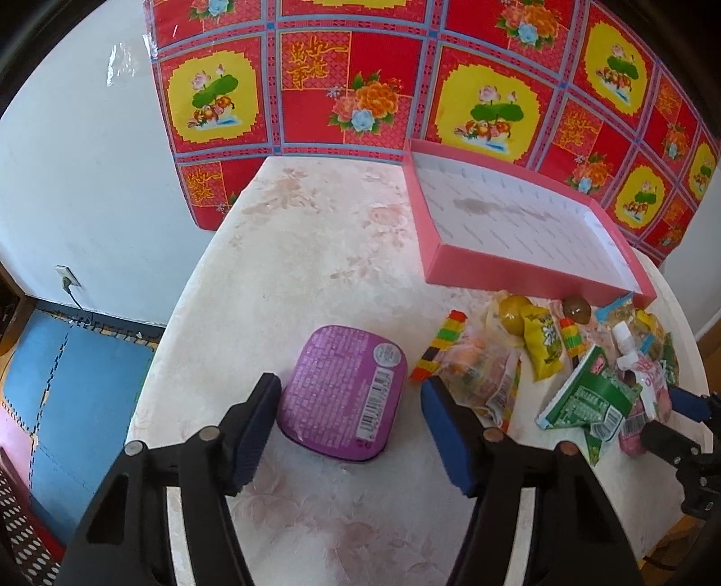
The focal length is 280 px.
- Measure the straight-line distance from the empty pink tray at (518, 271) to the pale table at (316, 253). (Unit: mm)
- about 133 mm
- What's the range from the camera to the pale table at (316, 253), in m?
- about 0.178 m
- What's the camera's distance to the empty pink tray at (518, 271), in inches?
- about 5.9 in
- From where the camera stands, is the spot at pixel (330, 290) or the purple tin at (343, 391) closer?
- the purple tin at (343, 391)
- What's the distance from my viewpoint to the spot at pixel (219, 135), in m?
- about 0.245 m
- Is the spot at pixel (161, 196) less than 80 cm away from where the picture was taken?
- yes
